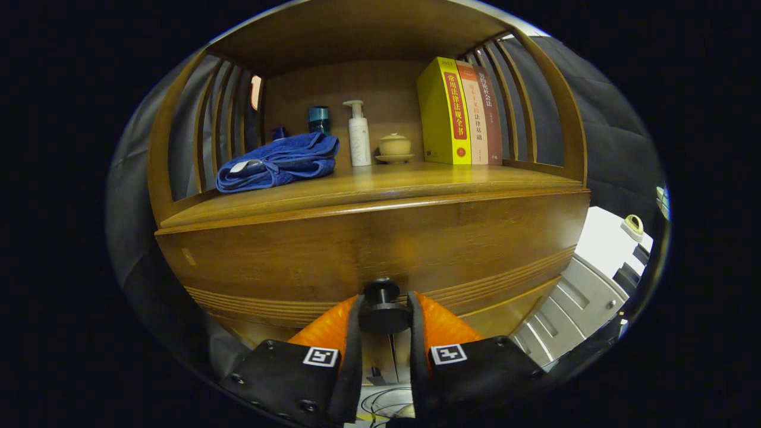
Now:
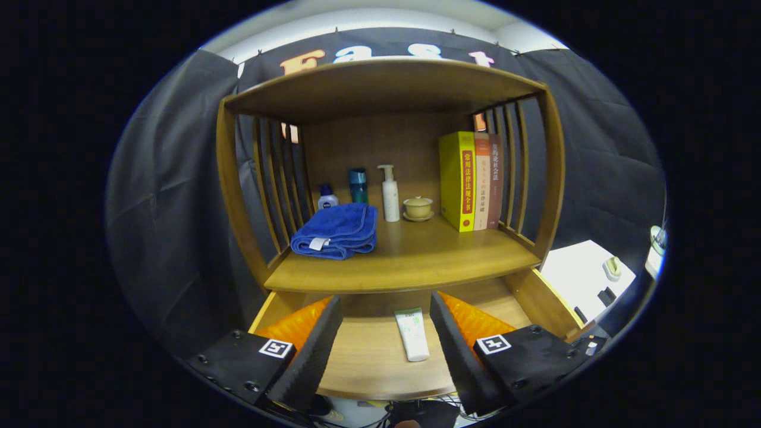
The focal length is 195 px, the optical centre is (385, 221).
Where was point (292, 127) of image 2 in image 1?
[255, 76]
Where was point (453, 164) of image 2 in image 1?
[436, 93]
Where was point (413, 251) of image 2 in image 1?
[385, 172]
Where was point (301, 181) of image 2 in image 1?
[254, 126]
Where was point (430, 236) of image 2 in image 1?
[411, 170]
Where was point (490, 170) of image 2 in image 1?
[481, 95]
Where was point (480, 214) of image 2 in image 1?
[478, 143]
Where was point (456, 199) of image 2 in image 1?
[443, 130]
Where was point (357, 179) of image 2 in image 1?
[318, 115]
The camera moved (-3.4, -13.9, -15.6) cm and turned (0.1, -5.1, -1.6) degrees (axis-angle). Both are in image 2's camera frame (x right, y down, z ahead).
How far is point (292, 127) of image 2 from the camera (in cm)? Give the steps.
Match in image 1: (255, 76)
Lens distortion: too large to triangulate
Depth ≈ 46.7 cm
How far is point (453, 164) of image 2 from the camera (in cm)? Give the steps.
Match in image 1: (436, 93)
Lens distortion: too large to triangulate
Depth ≈ 45.0 cm
